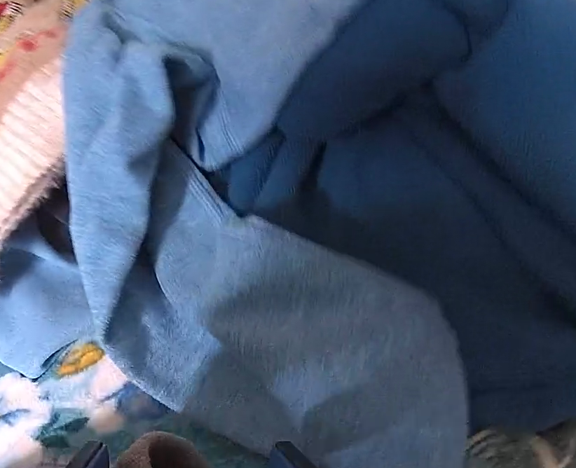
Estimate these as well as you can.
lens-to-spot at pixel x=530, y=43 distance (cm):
16.8
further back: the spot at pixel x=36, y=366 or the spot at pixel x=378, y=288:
spot at pixel x=36, y=366
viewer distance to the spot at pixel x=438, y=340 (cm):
19.2
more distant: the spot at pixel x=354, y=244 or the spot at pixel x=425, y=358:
spot at pixel x=354, y=244
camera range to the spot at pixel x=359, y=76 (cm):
21.0
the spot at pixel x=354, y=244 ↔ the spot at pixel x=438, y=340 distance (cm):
6.1
